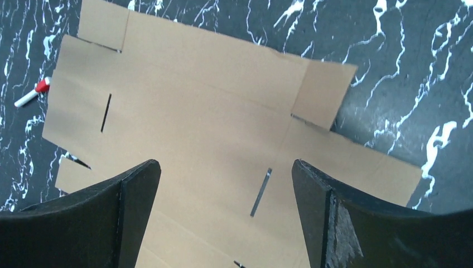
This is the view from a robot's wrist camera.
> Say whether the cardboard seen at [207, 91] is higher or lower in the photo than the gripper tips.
Higher.
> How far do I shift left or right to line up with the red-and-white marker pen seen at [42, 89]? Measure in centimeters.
Left by 31.8 cm.
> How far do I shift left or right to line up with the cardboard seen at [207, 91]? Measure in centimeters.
Left by 2.5 cm.
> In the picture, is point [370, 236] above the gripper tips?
No.
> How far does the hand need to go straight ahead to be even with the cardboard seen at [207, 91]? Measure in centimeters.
14.4 cm.
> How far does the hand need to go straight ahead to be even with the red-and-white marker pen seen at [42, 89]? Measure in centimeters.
24.2 cm.
